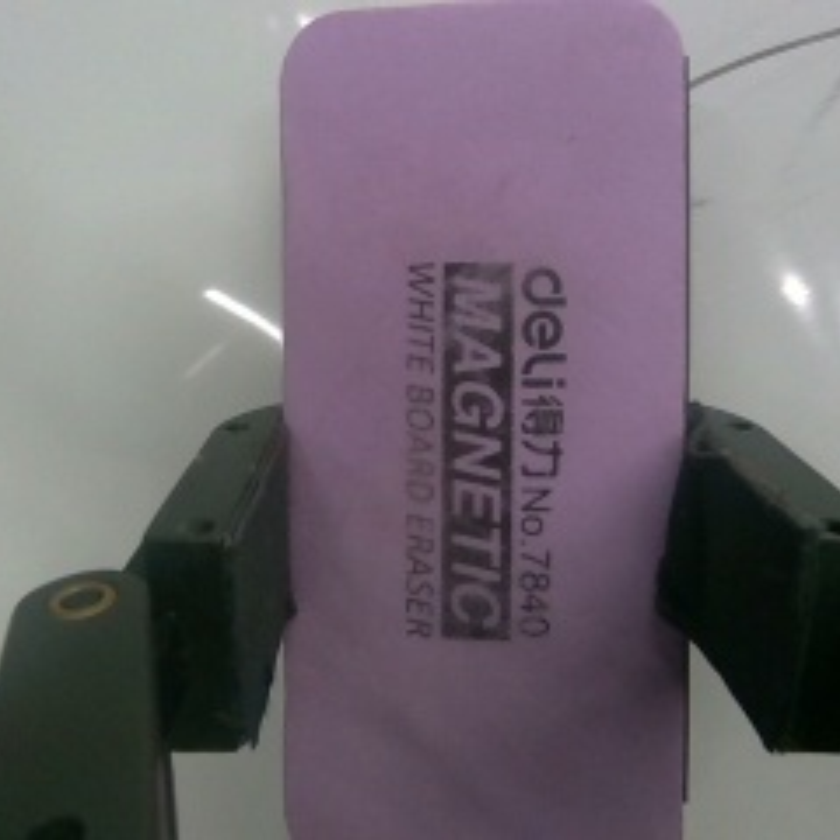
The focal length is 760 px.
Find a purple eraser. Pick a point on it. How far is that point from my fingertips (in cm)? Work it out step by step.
Where the fingertips would meet: at (471, 477), depth ≈ 11.2 cm
Purple eraser: at (488, 117), depth ≈ 8.9 cm
Forward = object depth - fingertip depth = 8.9 - 11.2 = -2.3 cm
Right of the fingertips ≈ 0.0 cm
Down from the fingertips ≈ -4.4 cm
Total distance = sqrt(forward^2 + right^2 + down^2) = sqrt((-2.3)^2 + 0.0^2 + (-4.4)^2) = 5.0 cm
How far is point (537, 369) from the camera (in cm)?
9.1
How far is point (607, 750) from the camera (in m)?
0.10
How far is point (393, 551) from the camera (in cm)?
9.5
